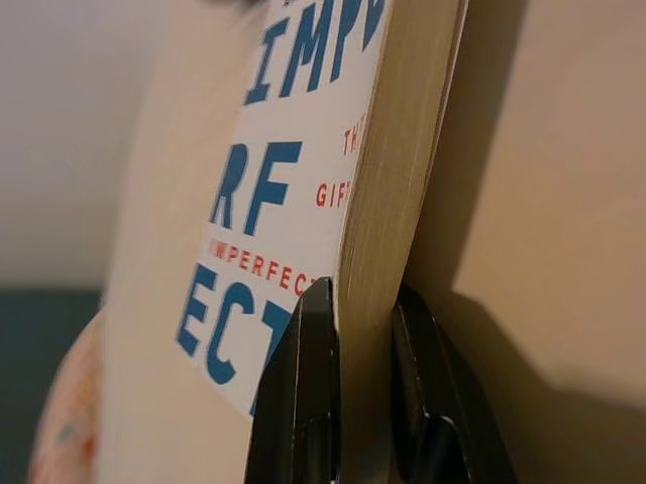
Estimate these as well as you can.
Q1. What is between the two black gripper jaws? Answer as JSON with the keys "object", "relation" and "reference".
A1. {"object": "book", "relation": "between", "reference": "black gripper jaws"}

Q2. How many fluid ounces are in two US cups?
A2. 16 fluid ounces

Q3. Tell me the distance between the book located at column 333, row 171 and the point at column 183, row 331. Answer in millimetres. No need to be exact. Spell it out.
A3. one hundred twenty-eight millimetres

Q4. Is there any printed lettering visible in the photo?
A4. Yes, there is printed lettering in view.

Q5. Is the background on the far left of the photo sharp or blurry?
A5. The background on the far left is blurry.

